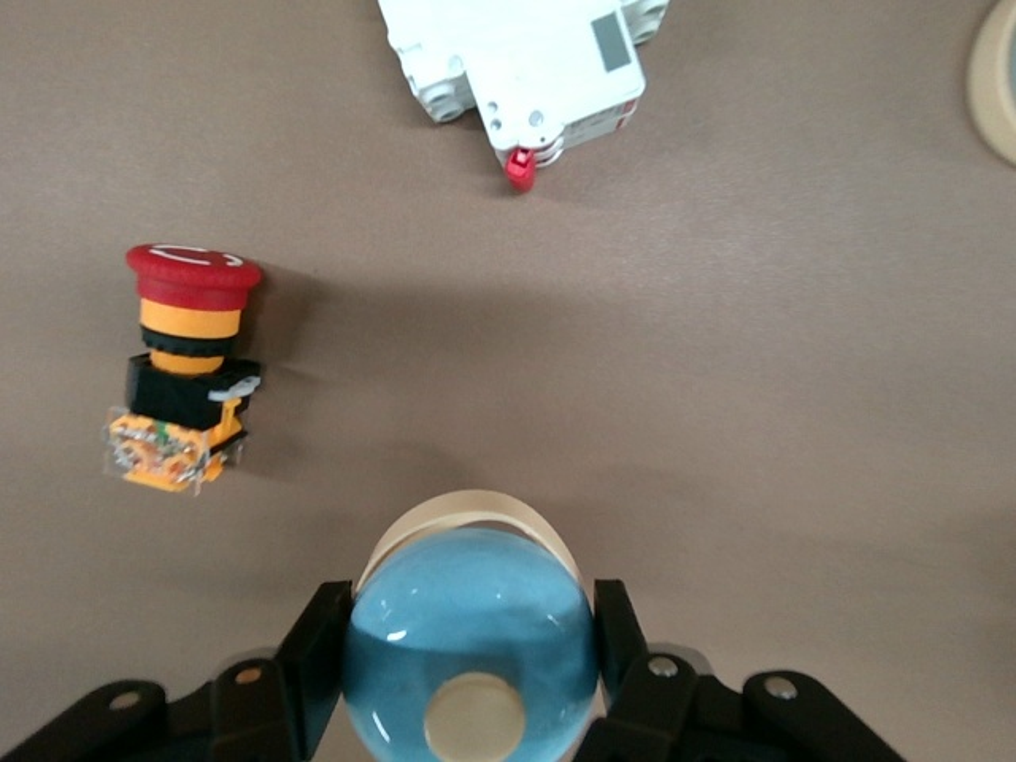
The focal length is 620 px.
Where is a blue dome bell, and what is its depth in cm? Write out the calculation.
Location: (470, 586)
Opposite edges: (348, 625), (592, 625)
Size in pixels = 592 − 348 = 244 px
Actual size ≈ 5.3 cm
Distance = focal length × actual size / size in pixels = 620 × 5.3 / 244 = 13.5 cm
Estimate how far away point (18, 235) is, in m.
0.216
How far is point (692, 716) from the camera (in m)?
0.103
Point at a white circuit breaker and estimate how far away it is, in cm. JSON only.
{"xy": [524, 62], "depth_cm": 16.3}
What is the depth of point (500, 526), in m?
0.150
